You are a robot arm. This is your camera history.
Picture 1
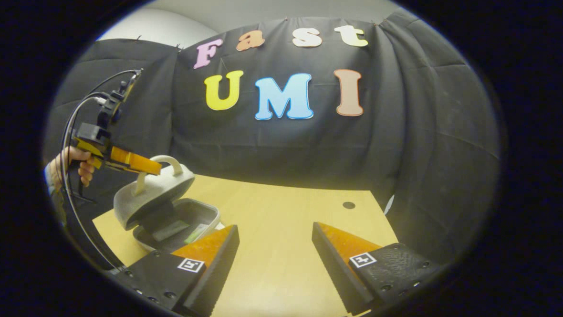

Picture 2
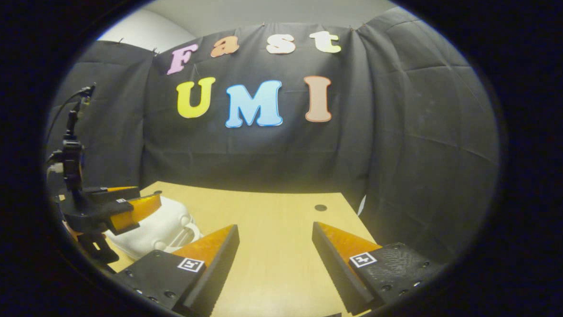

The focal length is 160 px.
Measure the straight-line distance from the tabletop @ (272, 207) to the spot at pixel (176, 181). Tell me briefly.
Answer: roughly 0.680 m
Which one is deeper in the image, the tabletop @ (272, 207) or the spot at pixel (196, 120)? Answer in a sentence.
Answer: The spot at pixel (196, 120) is more distant.
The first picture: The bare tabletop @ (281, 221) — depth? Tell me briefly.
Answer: Roughly 0.493 m from the viewpoint.
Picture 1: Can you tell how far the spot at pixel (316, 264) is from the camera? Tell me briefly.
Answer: 0.298 m, roughly.
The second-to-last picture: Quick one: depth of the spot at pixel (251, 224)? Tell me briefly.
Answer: Depth: 0.468 m.
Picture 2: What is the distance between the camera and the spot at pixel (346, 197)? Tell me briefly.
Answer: Looks like 0.856 m.
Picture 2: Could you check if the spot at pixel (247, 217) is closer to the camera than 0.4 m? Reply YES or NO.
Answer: NO
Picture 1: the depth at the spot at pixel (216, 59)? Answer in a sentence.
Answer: I'd say 0.742 m.
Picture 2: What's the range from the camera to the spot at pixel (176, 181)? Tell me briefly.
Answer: About 0.845 m.
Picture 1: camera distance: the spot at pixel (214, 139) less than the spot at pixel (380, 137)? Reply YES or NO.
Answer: NO
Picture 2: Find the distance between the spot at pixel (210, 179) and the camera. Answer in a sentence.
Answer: It's 0.843 m away.
